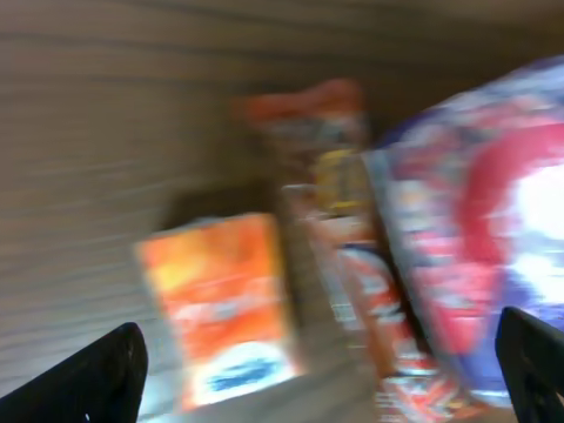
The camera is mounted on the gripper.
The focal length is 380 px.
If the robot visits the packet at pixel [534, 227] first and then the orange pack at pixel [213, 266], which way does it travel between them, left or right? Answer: Left.
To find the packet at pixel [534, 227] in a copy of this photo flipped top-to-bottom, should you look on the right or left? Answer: Right.
